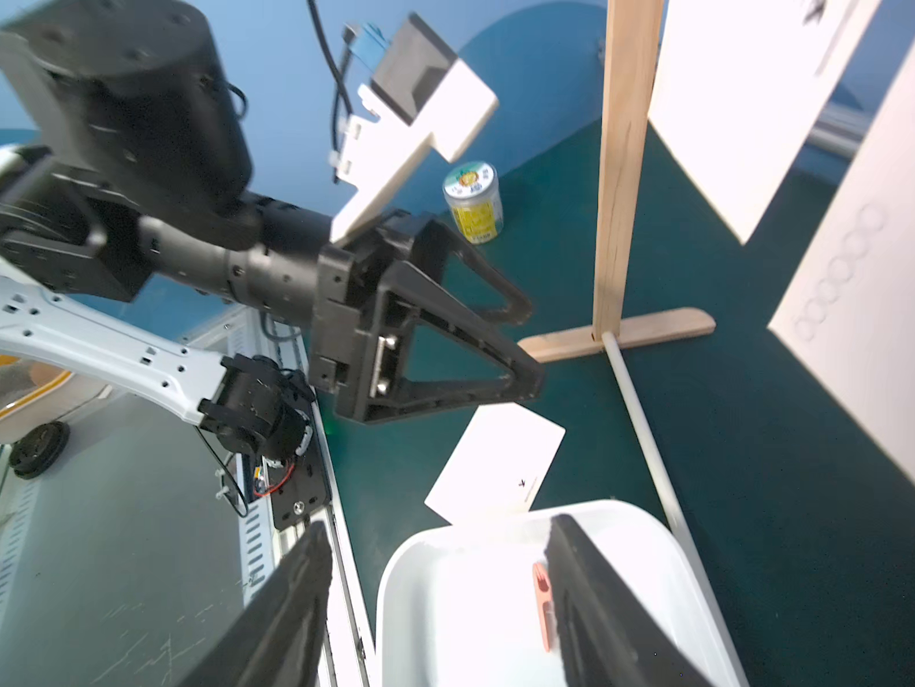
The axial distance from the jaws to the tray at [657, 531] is 0.15 m.
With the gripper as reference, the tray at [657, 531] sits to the right.
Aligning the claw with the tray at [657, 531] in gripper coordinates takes 0.18 m to the right and 0.19 m down.
